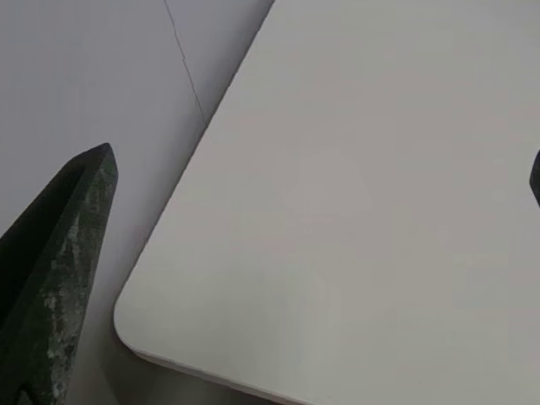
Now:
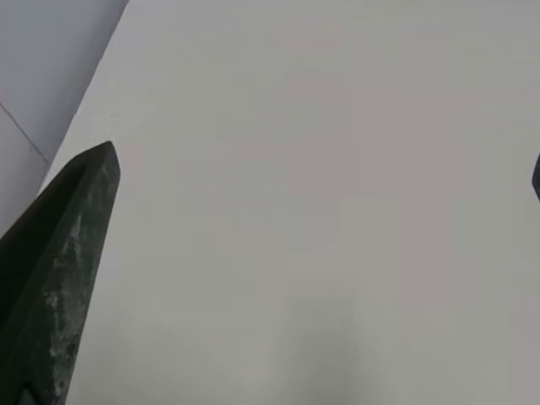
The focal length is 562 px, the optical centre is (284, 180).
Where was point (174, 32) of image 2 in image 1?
[326, 23]
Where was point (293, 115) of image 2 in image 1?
[421, 128]
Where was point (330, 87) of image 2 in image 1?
[457, 110]
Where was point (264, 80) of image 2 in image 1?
[400, 89]
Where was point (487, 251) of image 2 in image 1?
out of view
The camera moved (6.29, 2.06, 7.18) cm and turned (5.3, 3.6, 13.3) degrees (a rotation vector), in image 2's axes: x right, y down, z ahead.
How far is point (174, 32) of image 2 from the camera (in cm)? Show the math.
Match in image 1: (326, 23)
Lens distortion: small
With the camera's turn undone = (326, 23) rotated by (-5.3, -3.6, -13.3) degrees = (260, 76)
Disparity in x = 260 - 174 = 86 px
Pixels from centre = 260 - 284 = -24 px
Depth = (focal length × move right - pixels from centre × move ahead) / disparity = (562 × 6.29 - (-24) × 7.18) / 86 = (3534.98 - (-172.32)) / 86 = 3707.3 / 86 = 43.1 cm
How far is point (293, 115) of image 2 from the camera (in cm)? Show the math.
Match in image 1: (421, 128)
Lens distortion: small
With the camera's turn undone = (421, 128) rotated by (-5.3, -3.6, -13.3) degrees = (374, 155)
Disparity in x = 374 - 293 = 81 px
Pixels from centre = 374 - 284 = 90 px
Depth = (focal length × move right - pixels from centre × move ahead) / disparity = (562 × 6.29 - 90 × 7.18) / 81 = (3534.98 - 646.2) / 81 = 2888.78 / 81 = 35.7 cm
